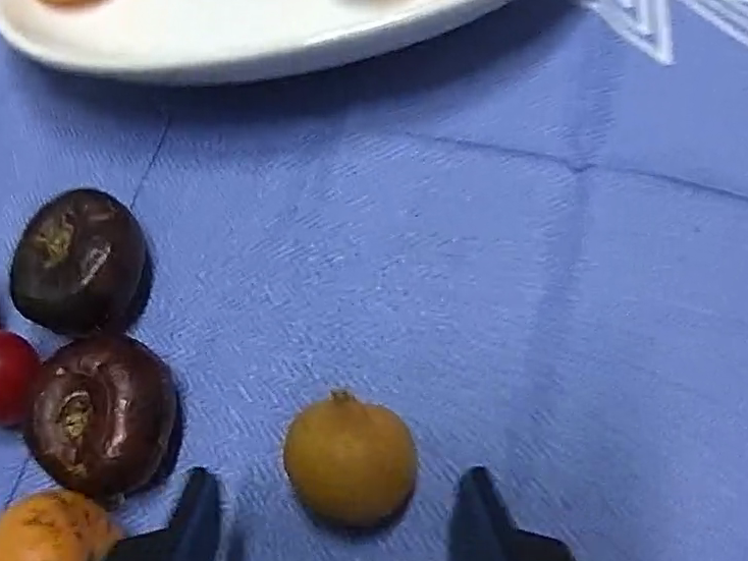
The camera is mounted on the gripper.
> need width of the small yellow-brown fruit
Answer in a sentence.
The real-world width of the small yellow-brown fruit is close to 3.0 cm.
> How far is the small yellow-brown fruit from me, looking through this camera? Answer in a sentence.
From where the picture was taken, the small yellow-brown fruit is about 12.5 cm away.
